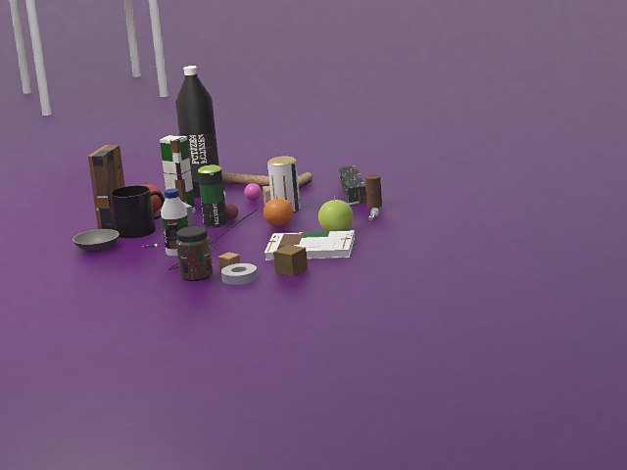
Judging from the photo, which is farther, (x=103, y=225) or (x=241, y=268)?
(x=103, y=225)

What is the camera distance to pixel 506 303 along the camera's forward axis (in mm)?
2574

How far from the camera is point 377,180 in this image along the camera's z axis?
10.394 feet

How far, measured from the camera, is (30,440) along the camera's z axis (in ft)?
7.193

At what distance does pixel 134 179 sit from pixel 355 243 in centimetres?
83.8

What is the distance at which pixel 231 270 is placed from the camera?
2.816 meters

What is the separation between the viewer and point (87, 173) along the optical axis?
3669 mm

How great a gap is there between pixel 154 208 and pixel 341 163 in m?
0.553

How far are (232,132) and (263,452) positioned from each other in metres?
1.979

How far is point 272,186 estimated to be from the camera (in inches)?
125.22

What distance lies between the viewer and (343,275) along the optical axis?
2.782 m

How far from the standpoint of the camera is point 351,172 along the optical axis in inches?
131.08

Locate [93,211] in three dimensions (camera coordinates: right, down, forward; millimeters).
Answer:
(-525, -55, 3337)

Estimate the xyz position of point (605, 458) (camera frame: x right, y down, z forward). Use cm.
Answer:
(41.5, 31.8, 198.5)

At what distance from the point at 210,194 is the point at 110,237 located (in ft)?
0.790

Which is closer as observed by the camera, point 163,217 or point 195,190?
point 163,217

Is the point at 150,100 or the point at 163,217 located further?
the point at 150,100
